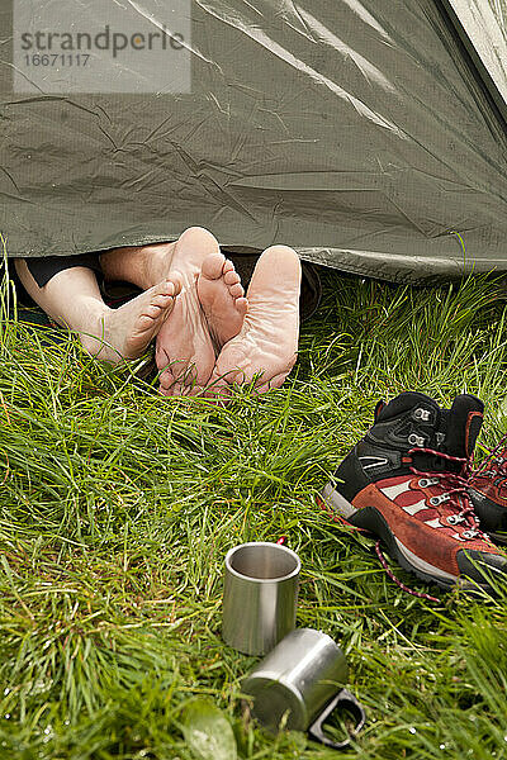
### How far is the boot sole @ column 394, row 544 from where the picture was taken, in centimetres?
150.2cm

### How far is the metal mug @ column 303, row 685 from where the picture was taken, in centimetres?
126.5cm

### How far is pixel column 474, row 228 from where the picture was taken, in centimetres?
203.1cm

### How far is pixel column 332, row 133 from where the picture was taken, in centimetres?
196.6cm

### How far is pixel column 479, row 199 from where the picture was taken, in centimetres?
201.7cm

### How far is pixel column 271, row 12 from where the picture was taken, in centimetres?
192.2cm

